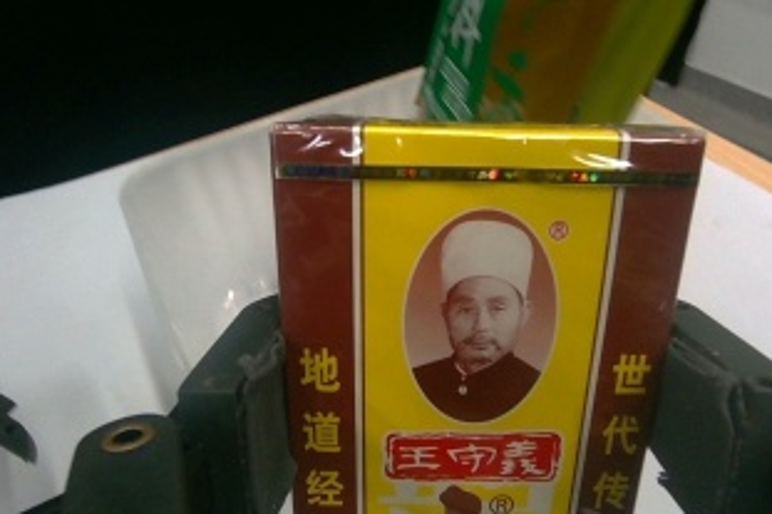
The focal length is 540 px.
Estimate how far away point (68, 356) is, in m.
0.293
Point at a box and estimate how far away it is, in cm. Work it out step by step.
Position in the image: (480, 239)
Edges: (286, 356), (661, 356)
Size in the image = 661 − 286 = 375 px
Real size ≈ 5.7 cm
Depth = focal length × real size / size in the image = 540 × 5.7 / 375 = 8.2 cm
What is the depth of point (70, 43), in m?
0.943
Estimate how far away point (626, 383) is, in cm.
8.3
